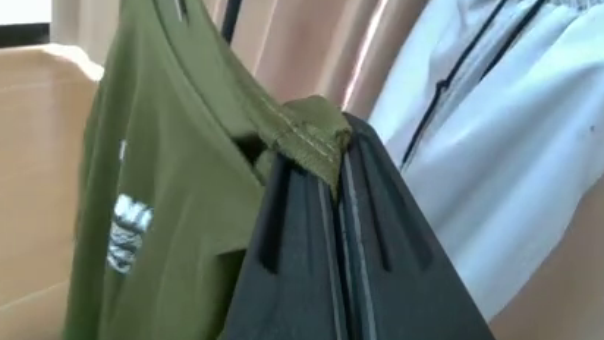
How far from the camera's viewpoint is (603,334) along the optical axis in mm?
647

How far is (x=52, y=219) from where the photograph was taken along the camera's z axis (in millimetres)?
1150

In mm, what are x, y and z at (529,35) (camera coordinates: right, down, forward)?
(183, -108, 377)

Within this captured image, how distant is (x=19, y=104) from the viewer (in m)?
1.434

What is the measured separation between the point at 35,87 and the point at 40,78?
0.172ft

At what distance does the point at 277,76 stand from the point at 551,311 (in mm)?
574

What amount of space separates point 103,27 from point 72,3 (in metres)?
0.158

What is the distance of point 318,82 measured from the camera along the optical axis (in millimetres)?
817

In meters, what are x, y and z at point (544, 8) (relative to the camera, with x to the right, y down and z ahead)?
(0.198, -0.132, 0.382)

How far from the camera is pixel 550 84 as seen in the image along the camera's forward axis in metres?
0.326

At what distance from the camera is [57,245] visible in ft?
3.619

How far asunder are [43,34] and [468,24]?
157.5 centimetres

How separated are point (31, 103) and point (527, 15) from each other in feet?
4.870

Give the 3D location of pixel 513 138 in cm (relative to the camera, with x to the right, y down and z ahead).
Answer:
(15.9, -2.4, 35.9)

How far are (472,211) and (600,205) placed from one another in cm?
29.1

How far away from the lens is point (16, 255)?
1.058 m

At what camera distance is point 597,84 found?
1.015ft

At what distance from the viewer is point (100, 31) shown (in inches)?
49.89
